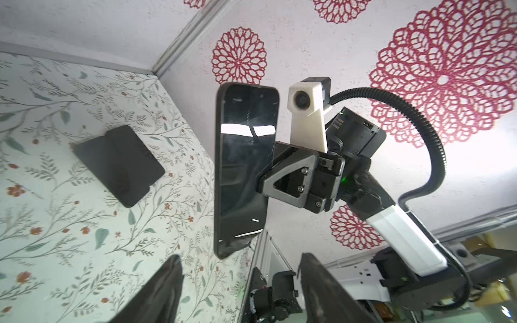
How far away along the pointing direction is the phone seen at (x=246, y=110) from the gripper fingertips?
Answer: About 8.6 cm.
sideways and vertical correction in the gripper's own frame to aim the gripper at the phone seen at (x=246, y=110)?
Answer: 0.5 cm right; 5.6 cm up.
